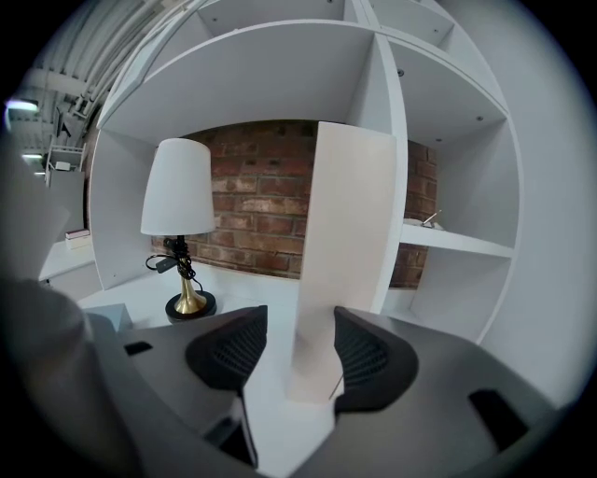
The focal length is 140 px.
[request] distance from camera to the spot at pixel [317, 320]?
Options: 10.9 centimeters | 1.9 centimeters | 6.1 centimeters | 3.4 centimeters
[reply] 10.9 centimeters
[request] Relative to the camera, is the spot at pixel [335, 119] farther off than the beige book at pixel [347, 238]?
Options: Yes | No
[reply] Yes
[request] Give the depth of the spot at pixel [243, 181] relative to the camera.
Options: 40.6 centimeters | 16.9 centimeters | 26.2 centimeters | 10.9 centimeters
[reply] 40.6 centimeters
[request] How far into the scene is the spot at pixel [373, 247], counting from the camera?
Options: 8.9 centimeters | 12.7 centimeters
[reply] 8.9 centimeters
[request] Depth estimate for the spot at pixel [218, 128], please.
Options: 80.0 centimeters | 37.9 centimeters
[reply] 37.9 centimeters
